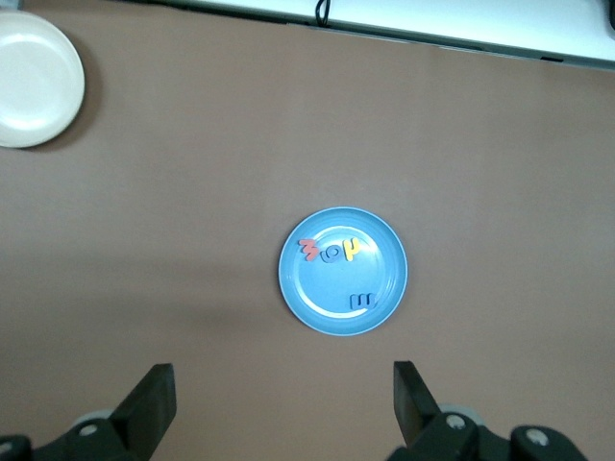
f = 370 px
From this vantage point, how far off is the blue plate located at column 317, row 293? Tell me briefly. I'd say 58.2 centimetres.
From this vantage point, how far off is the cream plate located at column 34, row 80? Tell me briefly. I'd say 55.9 centimetres.
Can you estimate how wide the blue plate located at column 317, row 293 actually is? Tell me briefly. Around 19.8 centimetres, I'd say.
